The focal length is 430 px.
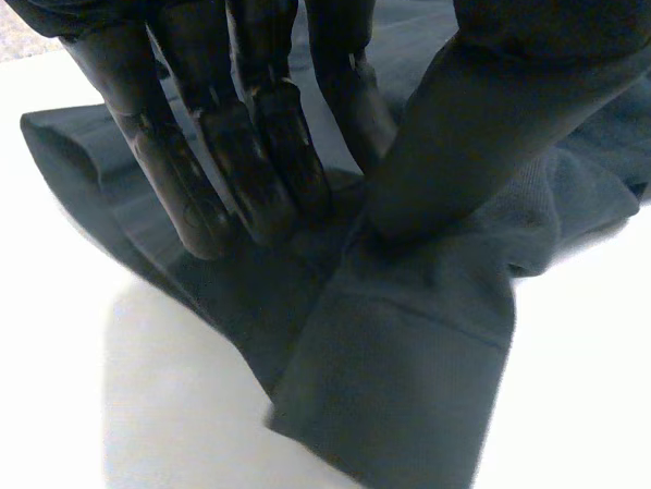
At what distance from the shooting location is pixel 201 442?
19.0cm

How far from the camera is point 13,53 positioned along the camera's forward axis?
0.562 meters

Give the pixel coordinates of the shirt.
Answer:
[409, 386]

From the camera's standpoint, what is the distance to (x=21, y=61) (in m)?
0.530

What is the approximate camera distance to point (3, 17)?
1.781ft
